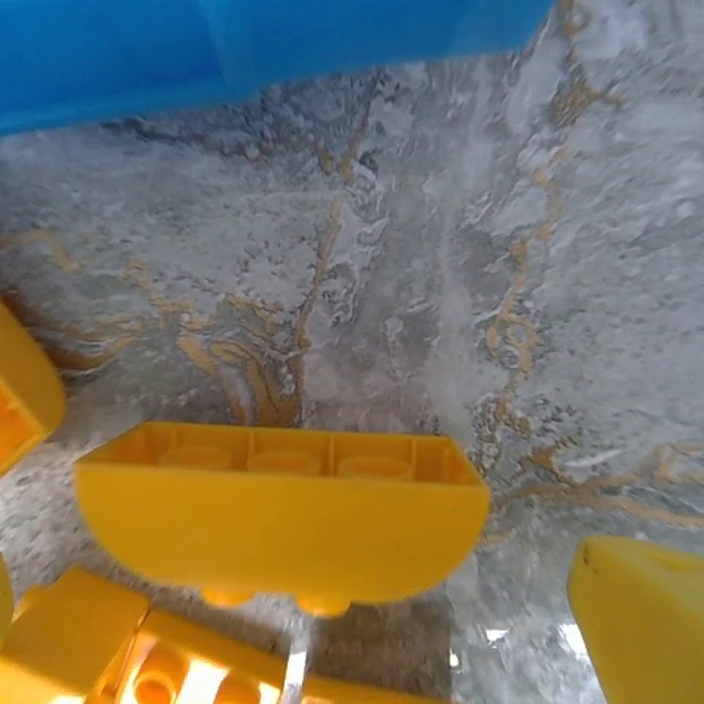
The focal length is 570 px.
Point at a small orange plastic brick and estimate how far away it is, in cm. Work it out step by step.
Location: (332, 519)
Opposite edges: (83, 511), (480, 531)
Apparent size = √((480 - 83)² + (531 - 511)²) = 398 px
Physical size ≈ 6.0 cm
Depth = focal length × physical size / apparent size = 570 × 6.0 / 398 = 8.6 cm
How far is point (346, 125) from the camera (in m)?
0.110
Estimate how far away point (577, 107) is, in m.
0.105
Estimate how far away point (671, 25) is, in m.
0.102
